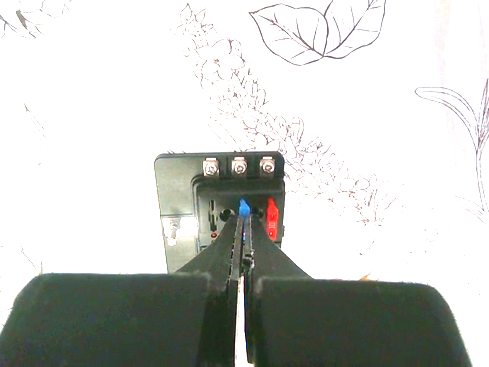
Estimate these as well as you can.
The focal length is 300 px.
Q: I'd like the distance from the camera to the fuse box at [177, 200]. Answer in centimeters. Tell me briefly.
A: The fuse box at [177, 200] sits 16.8cm from the camera.
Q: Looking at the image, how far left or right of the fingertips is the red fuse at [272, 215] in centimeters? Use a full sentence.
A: Taken left-right from the claw, the red fuse at [272, 215] is located 1.9cm to the right.
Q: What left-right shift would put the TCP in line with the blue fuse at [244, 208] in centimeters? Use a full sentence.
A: The off-center distance of the blue fuse at [244, 208] from the gripper centerline is 0.4cm to the right.
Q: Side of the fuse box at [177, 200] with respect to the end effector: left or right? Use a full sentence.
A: Relative to my fingers, the fuse box at [177, 200] is on my left.
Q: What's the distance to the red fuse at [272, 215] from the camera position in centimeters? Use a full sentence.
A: The camera sees the red fuse at [272, 215] at a depth of 15.9cm.
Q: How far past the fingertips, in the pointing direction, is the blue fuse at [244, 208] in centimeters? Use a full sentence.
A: The blue fuse at [244, 208] lies ahead of the gripper tips, along the gripper axis, by 0.8cm.
